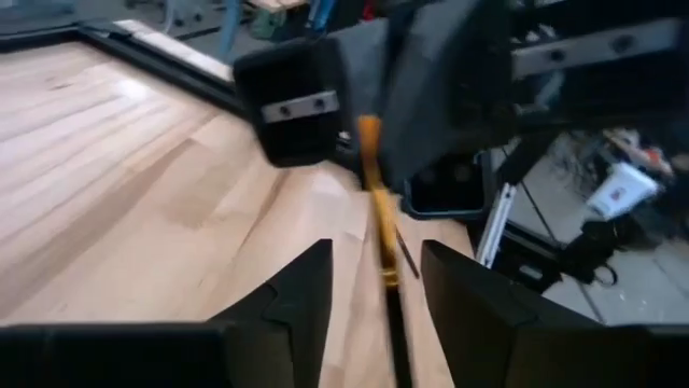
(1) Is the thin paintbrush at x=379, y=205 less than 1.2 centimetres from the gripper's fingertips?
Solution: Nope.
